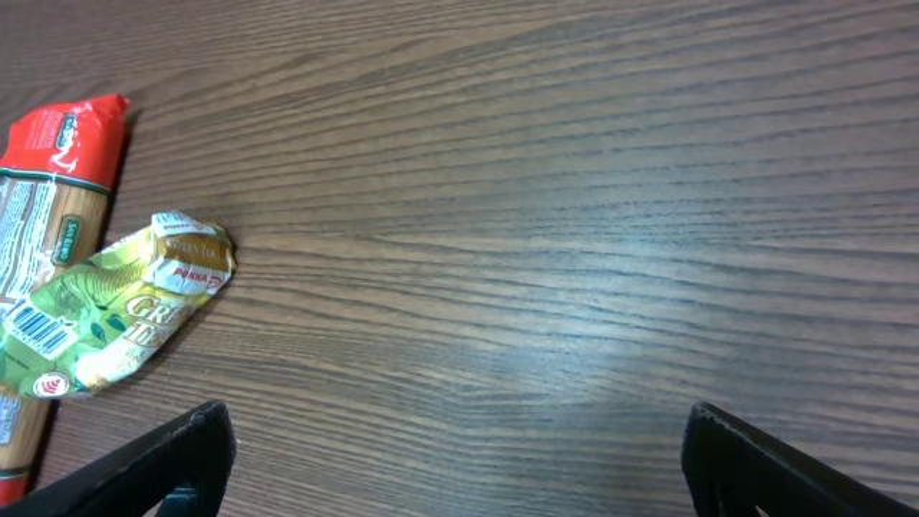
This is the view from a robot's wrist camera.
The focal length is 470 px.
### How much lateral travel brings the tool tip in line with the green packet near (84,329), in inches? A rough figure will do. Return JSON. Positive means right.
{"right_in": -8}

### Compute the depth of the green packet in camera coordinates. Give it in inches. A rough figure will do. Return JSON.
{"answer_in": 10}

